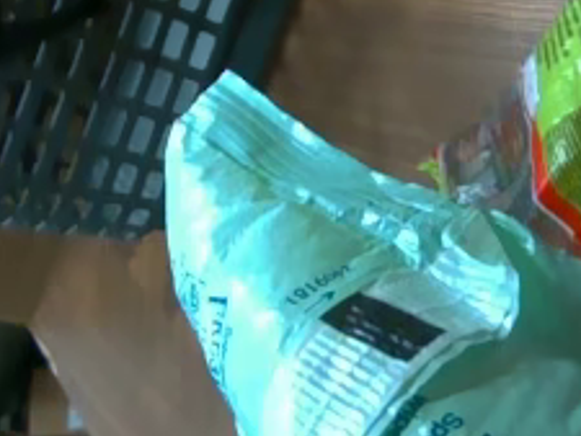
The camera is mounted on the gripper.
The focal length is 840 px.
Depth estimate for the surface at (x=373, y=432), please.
8.1 centimetres.
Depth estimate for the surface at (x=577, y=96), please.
32.1 centimetres.
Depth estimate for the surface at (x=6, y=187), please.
59.0 centimetres.
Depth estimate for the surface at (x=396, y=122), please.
49.2 centimetres.
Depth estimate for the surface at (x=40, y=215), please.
61.1 centimetres.
